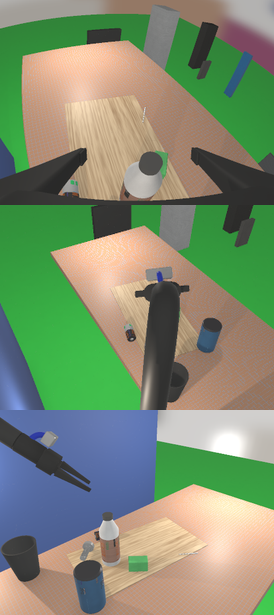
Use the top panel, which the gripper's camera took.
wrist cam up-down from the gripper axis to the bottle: down by 6.6 centimeters
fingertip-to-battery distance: 24.0 centimeters
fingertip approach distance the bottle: 8.5 centimeters
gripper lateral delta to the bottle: right by 0.7 centimeters
